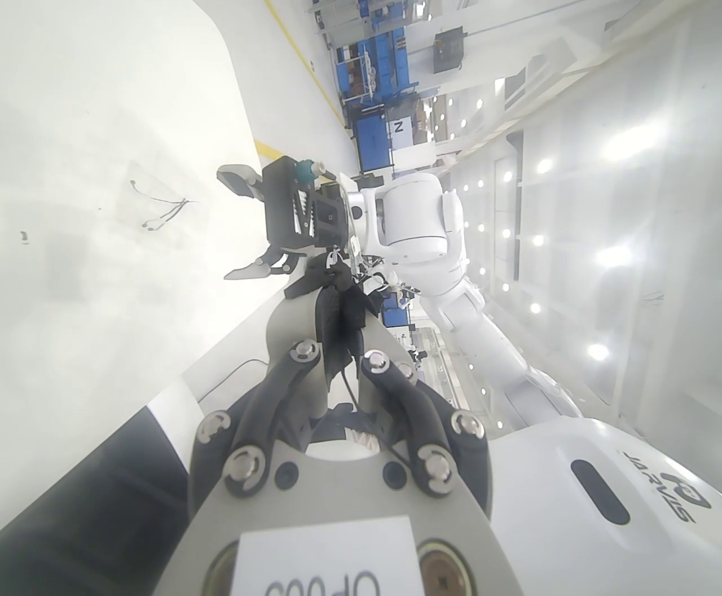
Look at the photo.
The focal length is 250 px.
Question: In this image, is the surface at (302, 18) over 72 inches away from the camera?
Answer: yes

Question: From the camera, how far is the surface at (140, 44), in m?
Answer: The depth is 0.356 metres.

